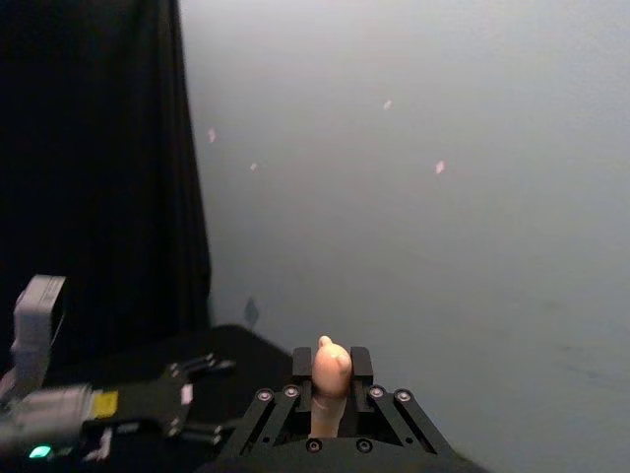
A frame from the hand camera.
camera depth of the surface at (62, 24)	0.827m
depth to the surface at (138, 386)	0.397m
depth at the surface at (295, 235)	0.707m
